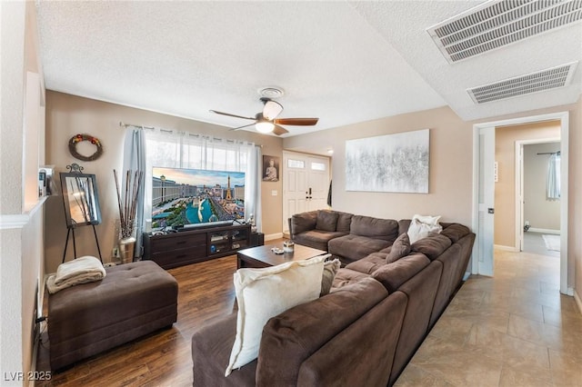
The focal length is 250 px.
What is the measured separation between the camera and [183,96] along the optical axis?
11.3ft

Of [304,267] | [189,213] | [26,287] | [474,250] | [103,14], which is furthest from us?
[189,213]

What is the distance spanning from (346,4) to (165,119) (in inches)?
145

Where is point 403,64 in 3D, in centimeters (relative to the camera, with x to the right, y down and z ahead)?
(114, -131, 249)

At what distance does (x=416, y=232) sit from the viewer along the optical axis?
3252 millimetres

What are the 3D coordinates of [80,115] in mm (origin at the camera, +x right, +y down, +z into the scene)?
(-2996, -1107, 3500)

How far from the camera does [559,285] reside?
10.1ft

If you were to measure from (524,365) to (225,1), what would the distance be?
10.9 ft

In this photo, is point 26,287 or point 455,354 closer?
point 26,287

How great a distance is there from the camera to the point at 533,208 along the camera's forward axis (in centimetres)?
659

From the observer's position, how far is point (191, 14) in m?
1.82

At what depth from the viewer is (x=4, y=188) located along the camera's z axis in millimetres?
1145

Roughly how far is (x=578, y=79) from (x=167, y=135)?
5.19 m

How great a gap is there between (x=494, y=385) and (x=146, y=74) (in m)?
4.11

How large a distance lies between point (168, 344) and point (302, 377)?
1.75 metres

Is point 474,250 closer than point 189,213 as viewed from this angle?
Yes

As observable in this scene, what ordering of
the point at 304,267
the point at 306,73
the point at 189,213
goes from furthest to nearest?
the point at 189,213 > the point at 306,73 > the point at 304,267

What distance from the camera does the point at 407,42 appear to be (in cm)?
168

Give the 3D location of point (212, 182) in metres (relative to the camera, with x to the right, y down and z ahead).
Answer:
(-1.48, -0.21, 4.63)

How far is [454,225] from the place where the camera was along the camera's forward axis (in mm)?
3340

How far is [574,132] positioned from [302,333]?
390 centimetres

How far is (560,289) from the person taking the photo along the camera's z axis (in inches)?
116

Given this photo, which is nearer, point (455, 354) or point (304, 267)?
point (304, 267)
